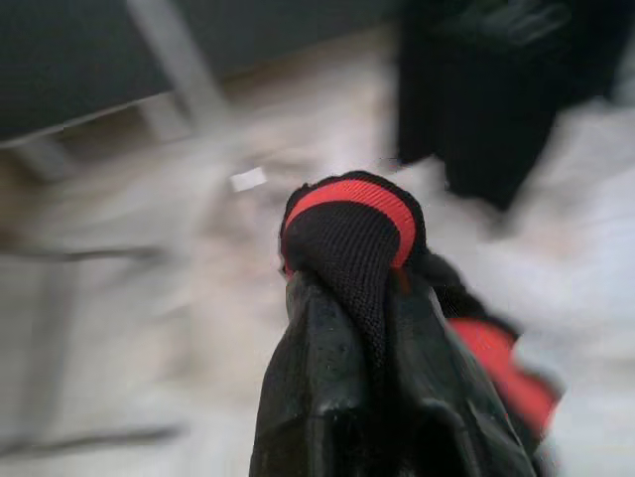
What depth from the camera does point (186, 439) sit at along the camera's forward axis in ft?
2.570

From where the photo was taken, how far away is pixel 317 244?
0.258 feet

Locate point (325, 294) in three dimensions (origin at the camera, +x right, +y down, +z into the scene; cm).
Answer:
(0.1, 1.0, 7.0)

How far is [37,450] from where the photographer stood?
80.0 centimetres

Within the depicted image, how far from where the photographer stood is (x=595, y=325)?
806 mm

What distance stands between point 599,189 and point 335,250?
43.12 inches

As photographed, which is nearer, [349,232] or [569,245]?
[349,232]

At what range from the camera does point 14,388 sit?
0.870m

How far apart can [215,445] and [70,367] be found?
1.248 ft

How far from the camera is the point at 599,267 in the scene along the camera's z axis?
84.9cm

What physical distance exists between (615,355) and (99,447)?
1034 millimetres

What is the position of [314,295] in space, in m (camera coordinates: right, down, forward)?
(-0.001, 0.010, 0.070)

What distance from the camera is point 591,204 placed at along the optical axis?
3.039 feet

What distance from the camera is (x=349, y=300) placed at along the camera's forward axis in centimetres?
6.8

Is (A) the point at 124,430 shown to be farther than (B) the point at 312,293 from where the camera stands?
Yes

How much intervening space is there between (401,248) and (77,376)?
99.5 centimetres

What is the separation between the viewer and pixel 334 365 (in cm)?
5.8

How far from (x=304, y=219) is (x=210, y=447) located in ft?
2.715

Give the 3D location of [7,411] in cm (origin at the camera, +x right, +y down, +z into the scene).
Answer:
(-66.3, 36.8, 84.5)

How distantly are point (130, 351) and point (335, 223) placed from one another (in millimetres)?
938

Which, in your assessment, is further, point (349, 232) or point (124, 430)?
point (124, 430)
